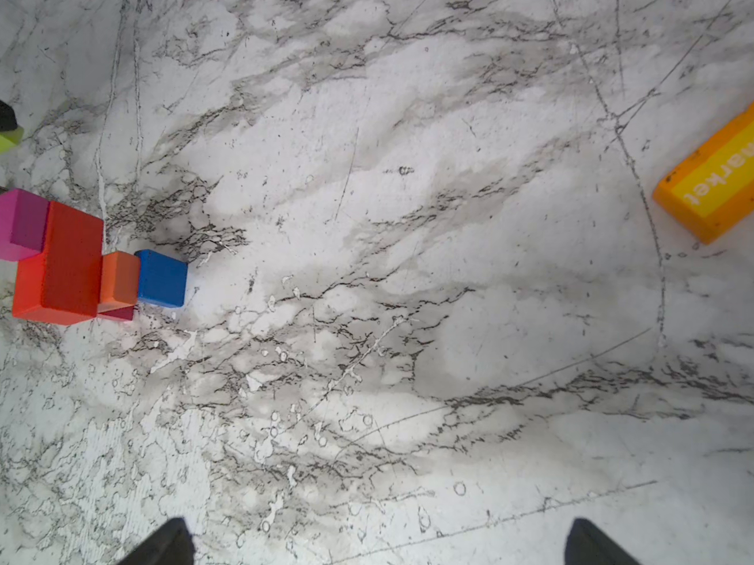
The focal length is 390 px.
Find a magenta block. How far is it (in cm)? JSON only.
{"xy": [18, 209], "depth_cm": 20.4}
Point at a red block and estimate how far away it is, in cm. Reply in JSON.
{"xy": [56, 296], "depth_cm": 21.4}
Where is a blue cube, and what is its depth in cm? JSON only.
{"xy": [163, 272], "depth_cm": 25.7}
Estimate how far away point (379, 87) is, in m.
0.228
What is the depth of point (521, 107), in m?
0.190
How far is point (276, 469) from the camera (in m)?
0.216
